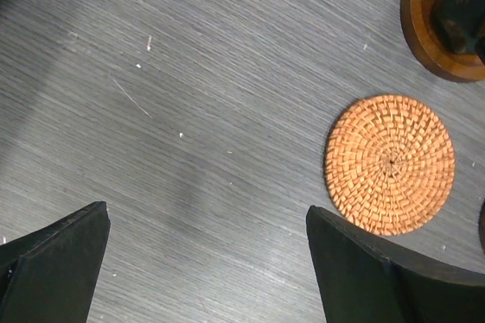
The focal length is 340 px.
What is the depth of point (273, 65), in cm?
24.6
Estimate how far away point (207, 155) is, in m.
0.240
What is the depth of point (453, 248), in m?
0.268
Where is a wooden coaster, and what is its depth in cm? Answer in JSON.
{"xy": [389, 156], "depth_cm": 25.3}
